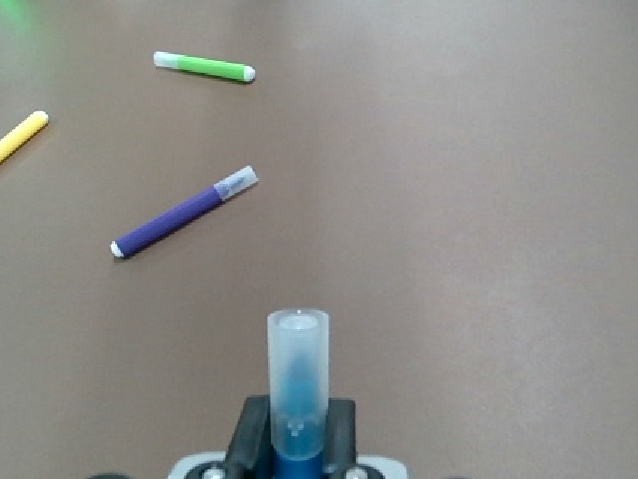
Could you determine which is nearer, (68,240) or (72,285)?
(72,285)

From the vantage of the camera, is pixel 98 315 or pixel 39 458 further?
pixel 98 315

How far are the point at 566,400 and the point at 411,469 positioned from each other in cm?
9.8

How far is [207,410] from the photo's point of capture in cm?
38.1

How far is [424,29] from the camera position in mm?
579

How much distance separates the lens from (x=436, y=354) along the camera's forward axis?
1.204 ft

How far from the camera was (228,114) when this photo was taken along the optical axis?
565mm

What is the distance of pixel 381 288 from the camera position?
0.406 meters

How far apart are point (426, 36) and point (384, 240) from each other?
0.832 ft

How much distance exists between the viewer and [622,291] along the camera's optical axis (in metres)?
0.362

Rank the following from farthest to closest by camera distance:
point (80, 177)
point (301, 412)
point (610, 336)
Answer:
1. point (80, 177)
2. point (610, 336)
3. point (301, 412)

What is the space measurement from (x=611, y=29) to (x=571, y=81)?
82 mm

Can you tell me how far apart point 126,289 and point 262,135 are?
183mm

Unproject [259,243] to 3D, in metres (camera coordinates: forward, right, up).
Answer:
(0.456, -0.046, -0.003)

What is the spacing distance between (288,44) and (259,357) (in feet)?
1.193

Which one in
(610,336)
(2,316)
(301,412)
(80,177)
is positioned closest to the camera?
(301,412)

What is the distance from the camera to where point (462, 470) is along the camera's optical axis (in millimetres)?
322

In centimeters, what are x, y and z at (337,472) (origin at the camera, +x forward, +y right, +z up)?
(12.1, 0.4, -4.8)

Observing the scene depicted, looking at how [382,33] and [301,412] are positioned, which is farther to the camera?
[382,33]

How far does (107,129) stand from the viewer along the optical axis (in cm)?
59.7

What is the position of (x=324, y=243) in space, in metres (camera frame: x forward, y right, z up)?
(0.441, 0.004, -0.003)

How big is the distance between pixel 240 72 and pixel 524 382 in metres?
0.409

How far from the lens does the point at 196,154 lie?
0.539 m
